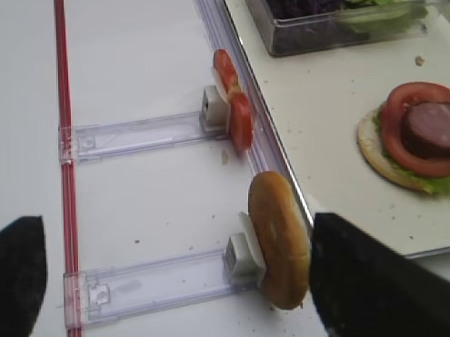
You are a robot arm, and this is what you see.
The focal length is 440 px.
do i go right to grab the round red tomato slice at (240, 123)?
yes
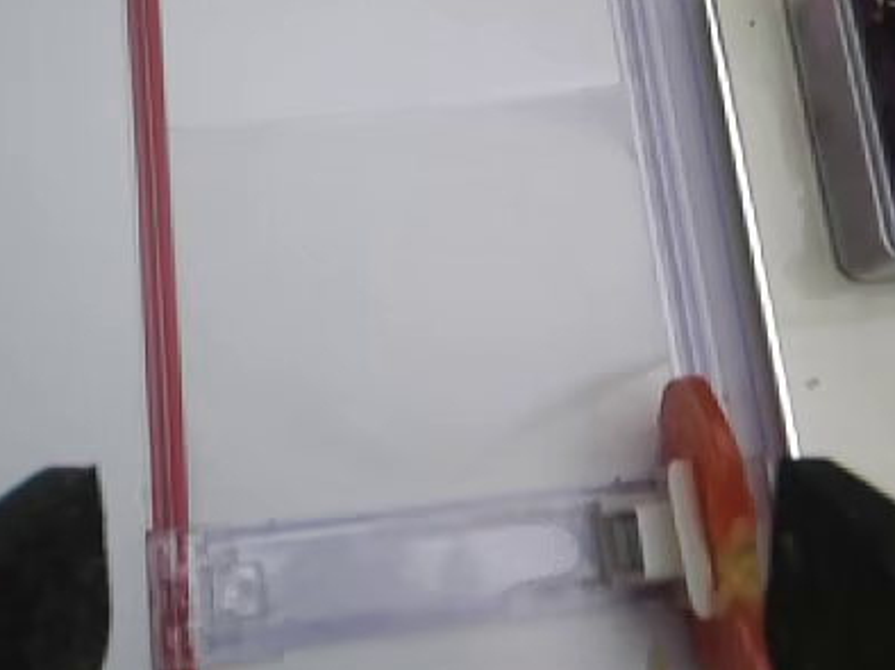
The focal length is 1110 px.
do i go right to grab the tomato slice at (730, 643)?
yes
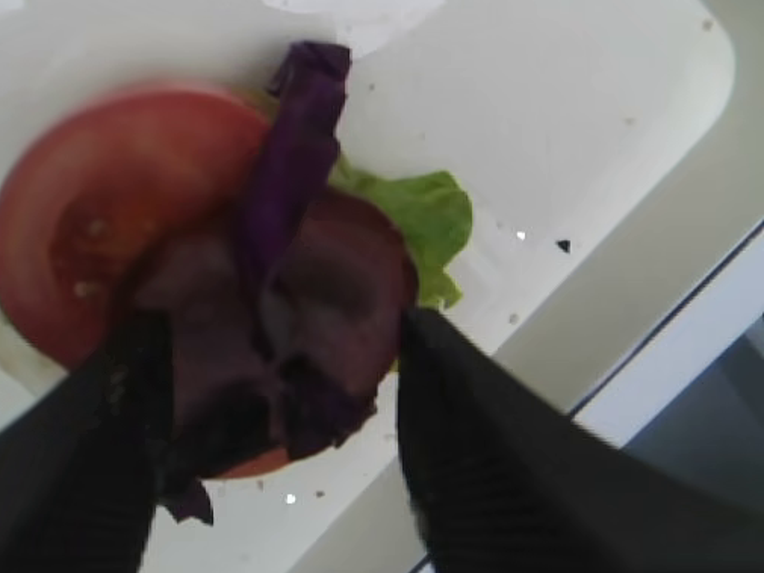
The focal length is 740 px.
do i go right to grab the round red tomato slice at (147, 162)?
no
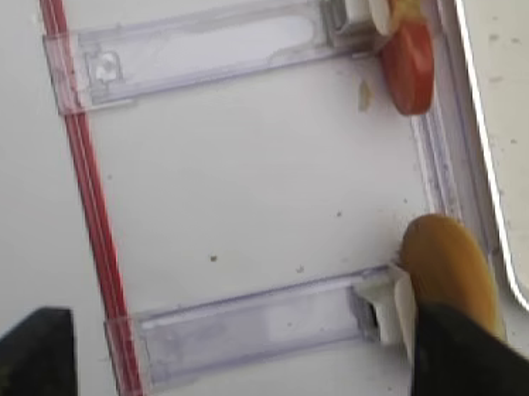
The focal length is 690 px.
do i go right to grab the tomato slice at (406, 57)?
yes
